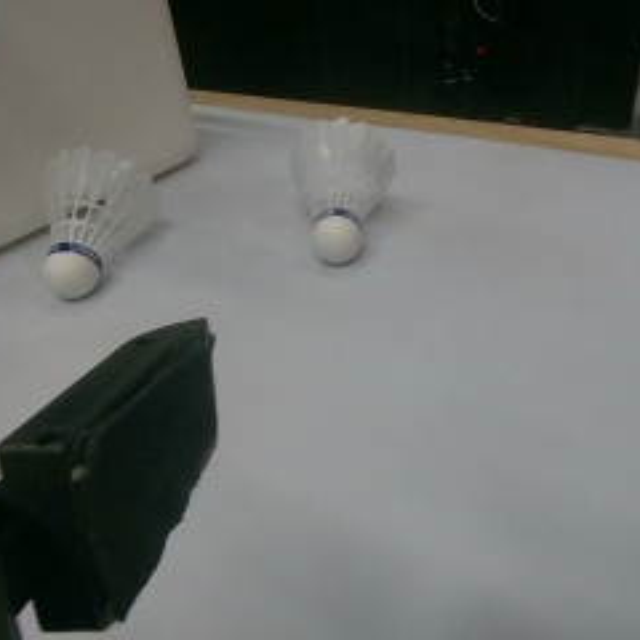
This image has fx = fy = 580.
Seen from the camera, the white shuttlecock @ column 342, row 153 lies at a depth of 12.8 inches.
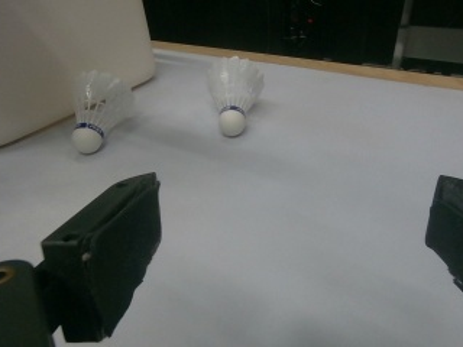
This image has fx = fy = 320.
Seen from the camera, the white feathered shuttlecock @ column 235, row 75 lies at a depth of 12.6 inches.
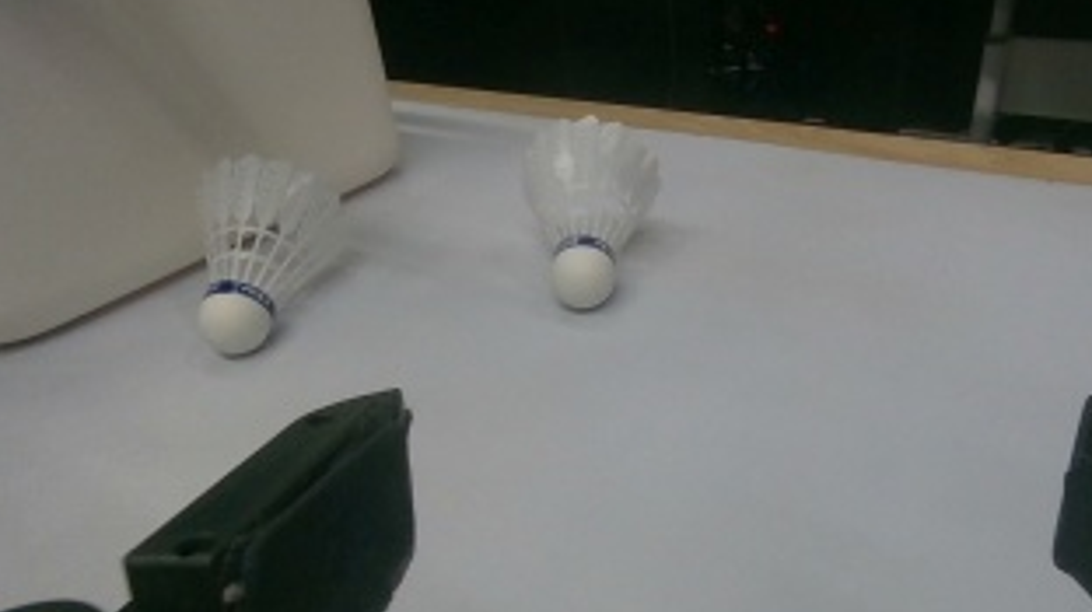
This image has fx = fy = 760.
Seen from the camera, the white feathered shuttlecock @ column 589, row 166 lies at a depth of 12.7 inches.
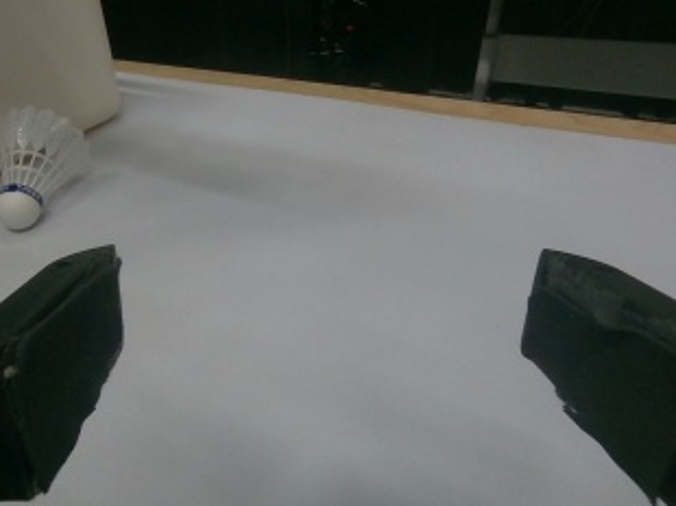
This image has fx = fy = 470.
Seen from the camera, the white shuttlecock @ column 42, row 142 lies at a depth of 12.4 inches.
